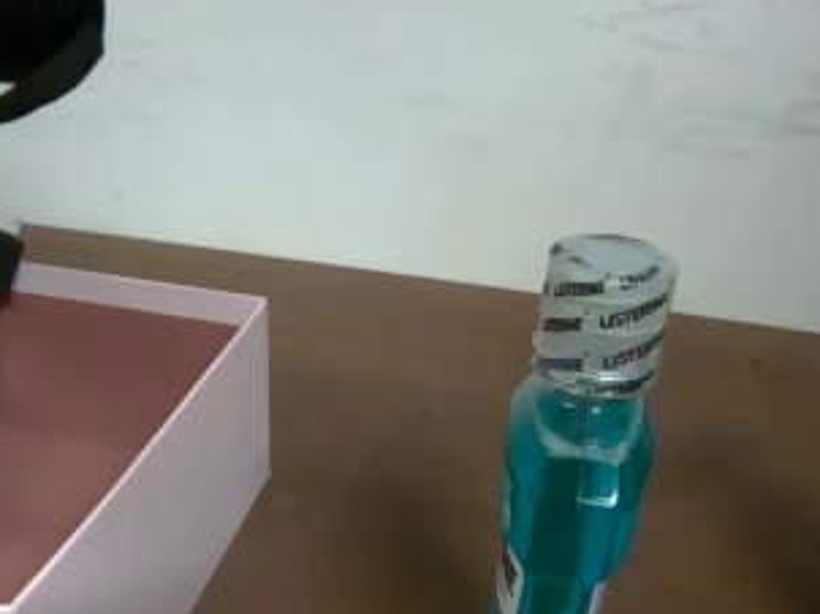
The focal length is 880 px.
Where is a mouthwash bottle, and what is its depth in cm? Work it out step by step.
Pixel: (579, 449)
Endpoints: (502, 513), (633, 533)
Apparent span = √((633 - 502)² + (533 - 513)²) = 133 px
Physical span ≈ 3.3 cm
Depth = focal length × physical span / apparent span = 880 × 3.3 / 133 = 21.8 cm
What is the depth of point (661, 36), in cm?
53.5
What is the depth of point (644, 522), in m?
0.41
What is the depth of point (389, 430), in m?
0.46
